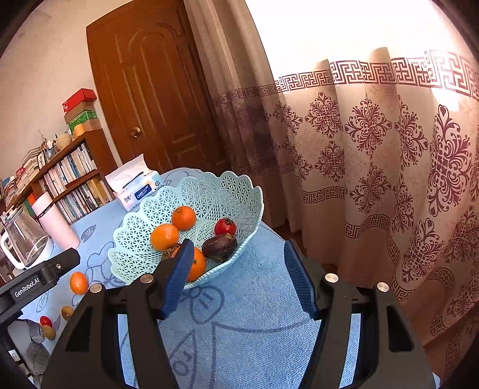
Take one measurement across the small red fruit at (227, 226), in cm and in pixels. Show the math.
Real span ≈ 2.7 cm
Edge pixels: (214, 226), (236, 226)
Span in the image = 236 - 214 = 22 px
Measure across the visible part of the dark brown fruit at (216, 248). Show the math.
Real span ≈ 3.7 cm
Edge pixels: (208, 258), (231, 234)
Span in the image = sqrt((231 - 208)^2 + (258 - 234)^2) = 33 px
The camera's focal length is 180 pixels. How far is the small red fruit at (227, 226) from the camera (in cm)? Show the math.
Distance from the camera = focal length * real span / span in the image = 180 * 2.7 / 22 = 22.1 cm
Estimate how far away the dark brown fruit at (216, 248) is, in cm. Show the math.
Distance from the camera = focal length * real span / span in the image = 180 * 3.7 / 33 = 20.2 cm
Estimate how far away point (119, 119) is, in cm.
104.3
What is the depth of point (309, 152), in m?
0.554
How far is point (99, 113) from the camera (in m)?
0.975
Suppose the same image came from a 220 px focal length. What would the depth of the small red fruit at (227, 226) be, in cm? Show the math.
Distance from the camera = focal length * real span / span in the image = 220 * 2.7 / 22 = 27.0 cm
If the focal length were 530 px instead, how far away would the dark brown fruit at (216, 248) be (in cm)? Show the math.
Distance from the camera = focal length * real span / span in the image = 530 * 3.7 / 33 = 59.4 cm
